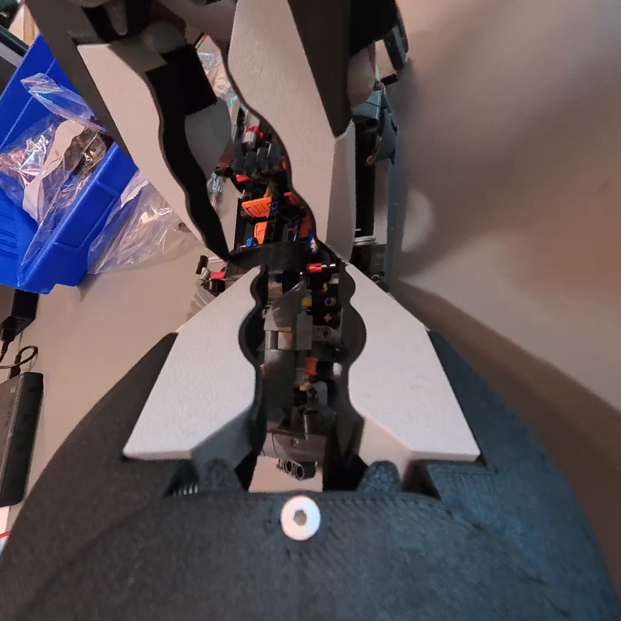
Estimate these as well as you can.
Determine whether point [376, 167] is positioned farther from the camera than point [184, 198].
yes
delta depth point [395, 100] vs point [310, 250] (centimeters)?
4.0 centimeters
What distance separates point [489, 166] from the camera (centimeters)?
16.0 centimeters
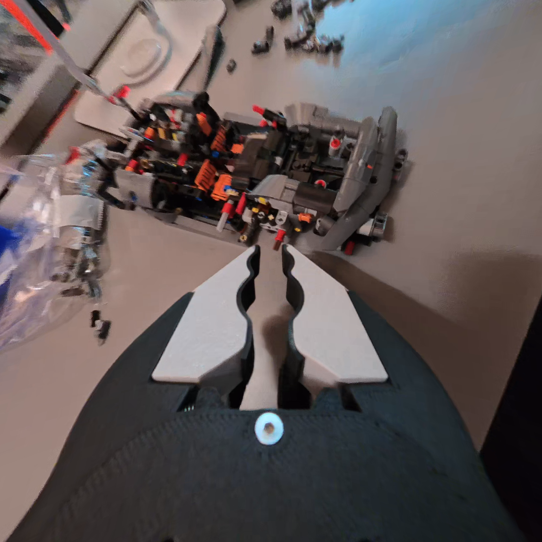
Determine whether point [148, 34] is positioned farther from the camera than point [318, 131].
yes
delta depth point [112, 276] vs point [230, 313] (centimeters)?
14.9 centimeters
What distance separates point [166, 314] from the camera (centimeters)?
8.3 centimeters
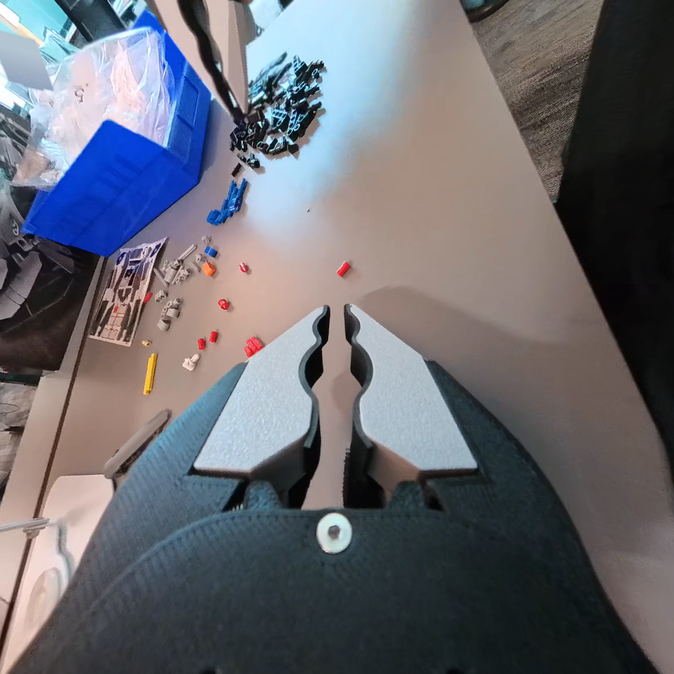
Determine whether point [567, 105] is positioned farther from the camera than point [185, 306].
yes
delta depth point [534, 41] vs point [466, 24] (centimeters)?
81.4 centimeters
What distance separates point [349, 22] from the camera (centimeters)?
28.3 centimeters
